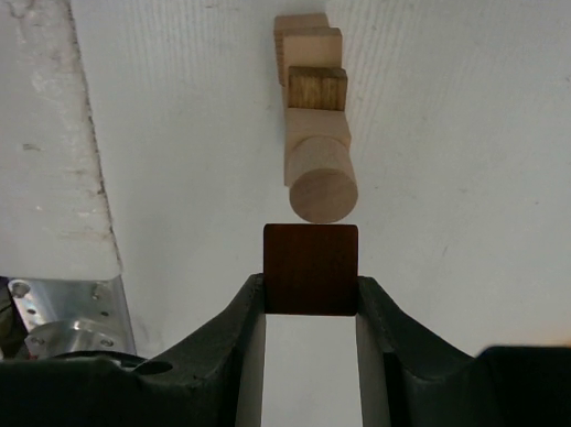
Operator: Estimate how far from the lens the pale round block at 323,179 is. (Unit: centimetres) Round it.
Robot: 18
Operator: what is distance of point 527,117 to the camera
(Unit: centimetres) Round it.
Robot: 28
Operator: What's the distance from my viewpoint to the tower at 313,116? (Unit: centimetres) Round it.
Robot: 21
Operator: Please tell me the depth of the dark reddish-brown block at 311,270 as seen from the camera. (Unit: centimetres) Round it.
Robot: 13
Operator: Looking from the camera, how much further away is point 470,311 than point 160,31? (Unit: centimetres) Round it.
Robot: 15
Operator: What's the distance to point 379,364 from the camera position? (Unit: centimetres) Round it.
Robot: 7
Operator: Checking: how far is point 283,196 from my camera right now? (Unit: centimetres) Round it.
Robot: 33
